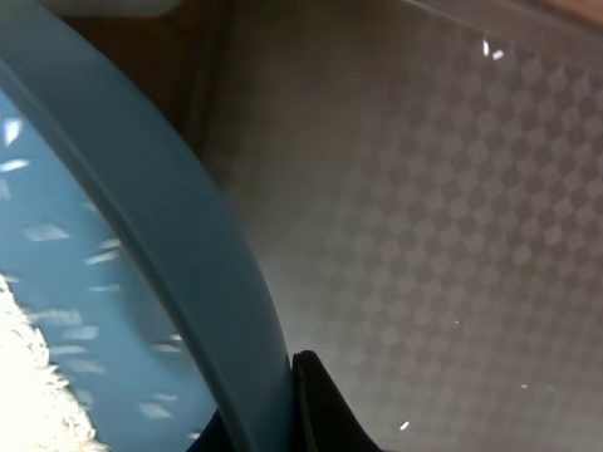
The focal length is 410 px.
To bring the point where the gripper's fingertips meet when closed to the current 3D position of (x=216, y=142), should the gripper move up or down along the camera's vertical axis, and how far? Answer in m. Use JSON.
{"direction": "up", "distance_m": 0.079}

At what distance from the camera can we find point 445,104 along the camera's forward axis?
24.2 centimetres

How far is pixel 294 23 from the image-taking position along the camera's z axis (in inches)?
8.49

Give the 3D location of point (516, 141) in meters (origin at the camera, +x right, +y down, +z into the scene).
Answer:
(0.133, -0.053, 0.257)

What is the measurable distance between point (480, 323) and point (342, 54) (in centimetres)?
19.5

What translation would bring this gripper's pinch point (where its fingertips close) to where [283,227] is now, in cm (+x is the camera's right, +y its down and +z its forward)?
(-0.6, -3.3, 14.2)

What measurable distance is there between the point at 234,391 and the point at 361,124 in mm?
197

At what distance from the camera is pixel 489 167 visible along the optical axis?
0.26 meters

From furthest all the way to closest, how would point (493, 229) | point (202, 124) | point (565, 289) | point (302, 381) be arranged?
point (565, 289) → point (493, 229) → point (202, 124) → point (302, 381)

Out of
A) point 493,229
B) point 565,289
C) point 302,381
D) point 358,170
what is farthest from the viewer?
point 565,289

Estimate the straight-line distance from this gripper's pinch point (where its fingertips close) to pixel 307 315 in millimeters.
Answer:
158

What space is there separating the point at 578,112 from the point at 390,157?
0.13 m

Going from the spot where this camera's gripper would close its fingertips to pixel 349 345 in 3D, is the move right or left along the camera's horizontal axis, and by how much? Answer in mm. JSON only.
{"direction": "right", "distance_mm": 36}

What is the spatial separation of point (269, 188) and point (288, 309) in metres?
0.07

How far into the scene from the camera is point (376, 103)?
0.766 ft

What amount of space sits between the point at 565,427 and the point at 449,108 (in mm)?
259

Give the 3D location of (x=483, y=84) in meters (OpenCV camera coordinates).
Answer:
(0.107, -0.084, 0.245)

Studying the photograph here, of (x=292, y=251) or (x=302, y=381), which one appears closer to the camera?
(x=302, y=381)

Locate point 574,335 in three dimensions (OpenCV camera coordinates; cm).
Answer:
(19.5, 7.9, 29.8)

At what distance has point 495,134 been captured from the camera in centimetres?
25.3

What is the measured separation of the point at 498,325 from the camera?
282 mm

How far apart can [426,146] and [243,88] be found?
0.11 metres

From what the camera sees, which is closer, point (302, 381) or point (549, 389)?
point (302, 381)

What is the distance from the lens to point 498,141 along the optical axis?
254mm

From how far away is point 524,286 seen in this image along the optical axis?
0.28 meters

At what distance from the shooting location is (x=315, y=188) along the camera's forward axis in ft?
0.78

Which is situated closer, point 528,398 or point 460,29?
point 460,29
